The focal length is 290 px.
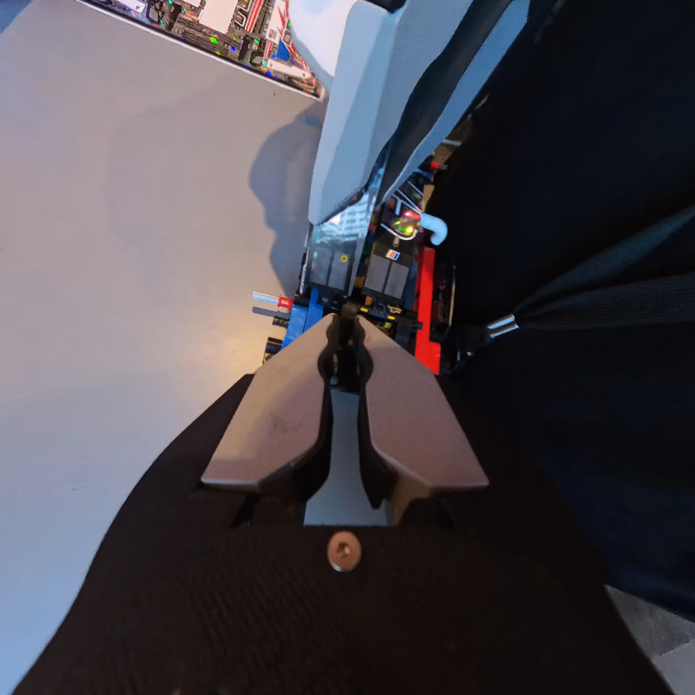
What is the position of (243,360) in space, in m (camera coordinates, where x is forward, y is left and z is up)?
(0.184, 0.066, -0.008)

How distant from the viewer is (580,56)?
0.433 ft

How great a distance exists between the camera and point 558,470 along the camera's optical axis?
0.146m

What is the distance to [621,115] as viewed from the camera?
0.120m

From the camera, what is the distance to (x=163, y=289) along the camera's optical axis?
18.0 cm

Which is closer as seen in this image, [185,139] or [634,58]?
[634,58]

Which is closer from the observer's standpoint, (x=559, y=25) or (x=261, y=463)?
(x=261, y=463)

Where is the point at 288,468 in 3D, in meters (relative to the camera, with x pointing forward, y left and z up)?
(0.067, 0.013, -0.028)

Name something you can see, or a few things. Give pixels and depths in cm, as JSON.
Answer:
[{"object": "lego car model", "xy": [379, 270], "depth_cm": 15.3}, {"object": "grey table", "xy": [131, 225], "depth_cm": 18.4}, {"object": "strap", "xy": [601, 300], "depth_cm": 12.0}]

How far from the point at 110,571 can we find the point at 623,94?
8.68 inches

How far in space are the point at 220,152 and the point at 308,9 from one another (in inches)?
5.81

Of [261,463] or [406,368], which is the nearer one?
[261,463]

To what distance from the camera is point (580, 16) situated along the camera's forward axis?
133 millimetres

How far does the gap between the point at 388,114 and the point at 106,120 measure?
216 millimetres

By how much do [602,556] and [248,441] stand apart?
0.193 metres

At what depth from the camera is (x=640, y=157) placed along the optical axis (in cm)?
11.4

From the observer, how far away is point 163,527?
56mm

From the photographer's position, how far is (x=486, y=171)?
175 mm
